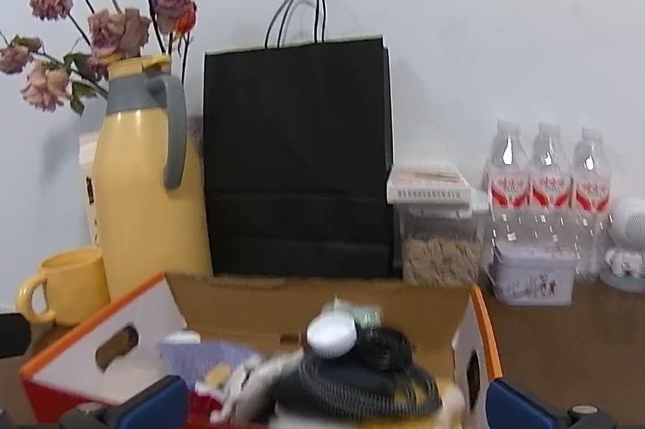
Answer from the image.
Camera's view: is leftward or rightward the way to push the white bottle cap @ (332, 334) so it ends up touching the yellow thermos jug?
leftward
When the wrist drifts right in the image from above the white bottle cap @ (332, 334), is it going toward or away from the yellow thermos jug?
away from
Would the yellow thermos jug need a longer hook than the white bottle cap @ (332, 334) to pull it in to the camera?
yes
